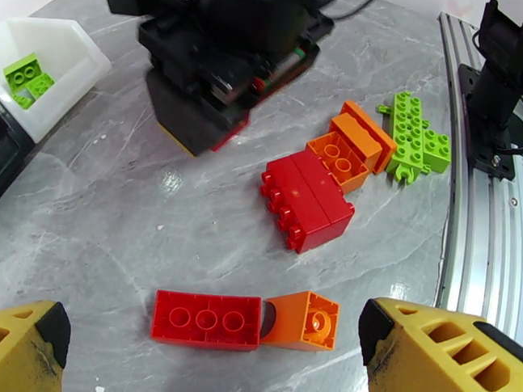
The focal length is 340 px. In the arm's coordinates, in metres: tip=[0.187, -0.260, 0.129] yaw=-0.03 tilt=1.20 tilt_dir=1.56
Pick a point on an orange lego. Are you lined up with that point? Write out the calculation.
Orange lego: at (304, 319)
Going straight down, the gripper lands at: (227, 362)
Error right in the image ≈ 0.043 m
Error up in the image ≈ 0.019 m
Image right, in the arm's axes = (cos(yaw), sin(yaw)) = (cos(-0.03), sin(-0.03)) = (1.000, -0.030)
Image up, in the arm's axes = (-sin(yaw), cos(yaw)) = (0.030, 1.000)
Move = error right × image right + error up × image up = 0.043 × (1.000, -0.030) + 0.019 × (0.030, 1.000) = (0.044, 0.018) m
Goal = tip + move = (0.187, -0.260) + (0.044, 0.018) = (0.231, -0.242) m
Distance to move = √(0.044² + 0.018²) = 0.048 m
Lined up (within 0.02 m)? 0.048 ≥ 0.02, so no
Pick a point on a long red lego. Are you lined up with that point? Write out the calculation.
Long red lego: at (204, 318)
Going straight down, the gripper lands at: (227, 362)
Error right in the image ≈ -0.013 m
Error up in the image ≈ 0.026 m
Image right, in the arm's axes = (cos(yaw), sin(yaw)) = (cos(-0.03), sin(-0.03)) = (1.000, -0.030)
Image up, in the arm's axes = (-sin(yaw), cos(yaw)) = (0.030, 1.000)
Move = error right × image right + error up × image up = -0.013 × (1.000, -0.030) + 0.026 × (0.030, 1.000) = (-0.012, 0.026) m
Goal = tip + move = (0.187, -0.260) + (-0.012, 0.026) = (0.175, -0.234) m
Distance to move = √((-0.012)² + 0.026²) = 0.029 m
Lined up (within 0.02 m)? 0.029 ≥ 0.02, so no
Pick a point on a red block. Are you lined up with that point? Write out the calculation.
Red block: at (306, 199)
Going straight down, the gripper lands at: (227, 362)
Error right in the image ≈ 0.055 m
Error up in the image ≈ 0.102 m
Image right, in the arm's axes = (cos(yaw), sin(yaw)) = (cos(-0.03), sin(-0.03)) = (1.000, -0.030)
Image up, in the arm's axes = (-sin(yaw), cos(yaw)) = (0.030, 1.000)
Move = error right × image right + error up × image up = 0.055 × (1.000, -0.030) + 0.102 × (0.030, 1.000) = (0.058, 0.100) m
Goal = tip + move = (0.187, -0.260) + (0.058, 0.100) = (0.245, -0.160) m
Distance to move = √(0.058² + 0.100²) = 0.116 m
Lined up (within 0.02 m)? 0.116 ≥ 0.02, so no
